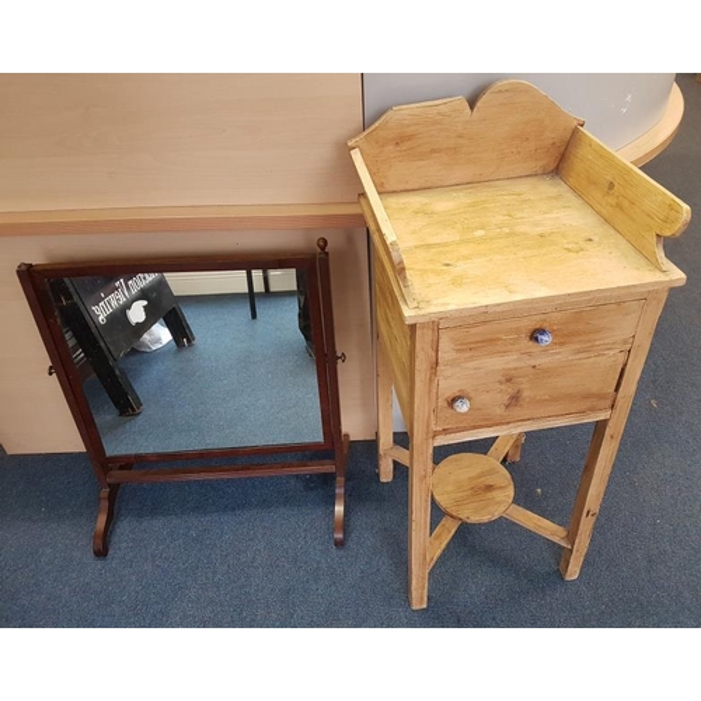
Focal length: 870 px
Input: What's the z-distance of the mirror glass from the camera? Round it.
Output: Roughly 1.7 m
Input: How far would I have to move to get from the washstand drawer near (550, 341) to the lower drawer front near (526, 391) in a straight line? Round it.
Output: Roughly 0.1 m
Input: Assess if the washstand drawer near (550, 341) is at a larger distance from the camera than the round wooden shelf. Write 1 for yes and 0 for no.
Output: 0
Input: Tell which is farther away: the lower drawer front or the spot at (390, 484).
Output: The spot at (390, 484)
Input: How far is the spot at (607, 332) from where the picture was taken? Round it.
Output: Roughly 1.3 m
